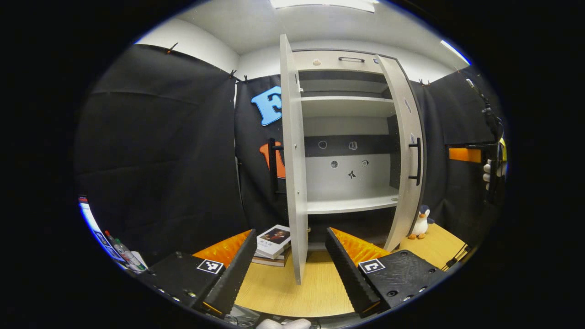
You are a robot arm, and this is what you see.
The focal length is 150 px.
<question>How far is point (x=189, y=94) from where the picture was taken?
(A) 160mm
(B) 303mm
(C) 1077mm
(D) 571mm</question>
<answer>D</answer>
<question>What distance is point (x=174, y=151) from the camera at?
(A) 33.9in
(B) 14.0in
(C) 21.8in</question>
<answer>C</answer>
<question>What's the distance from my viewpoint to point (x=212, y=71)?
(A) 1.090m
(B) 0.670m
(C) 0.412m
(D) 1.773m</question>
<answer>B</answer>
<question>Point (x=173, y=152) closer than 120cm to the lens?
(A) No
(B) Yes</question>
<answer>B</answer>
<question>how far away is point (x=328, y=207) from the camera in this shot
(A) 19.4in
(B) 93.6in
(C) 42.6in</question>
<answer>A</answer>
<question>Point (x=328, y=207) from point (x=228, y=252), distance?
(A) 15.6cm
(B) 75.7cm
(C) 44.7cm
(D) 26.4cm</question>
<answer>C</answer>
